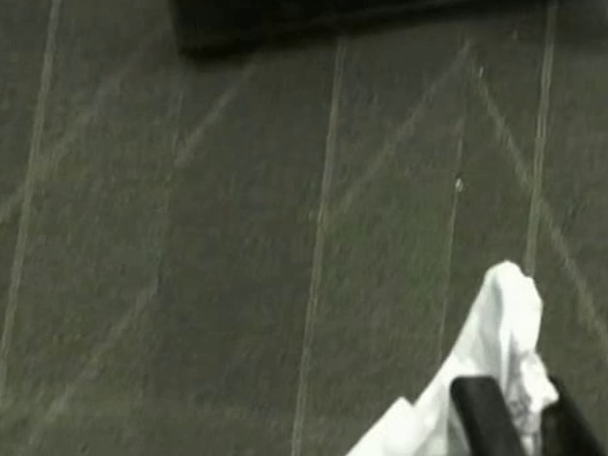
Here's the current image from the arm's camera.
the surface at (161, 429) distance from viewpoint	39.8 inches.
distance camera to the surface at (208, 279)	41.1 inches.
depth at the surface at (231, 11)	41.2 inches.
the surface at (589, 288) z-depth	41.8 inches.
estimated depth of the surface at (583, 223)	42.3 inches.
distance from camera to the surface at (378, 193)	42.1 inches.
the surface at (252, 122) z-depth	42.5 inches.
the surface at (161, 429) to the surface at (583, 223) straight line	19.8 inches.
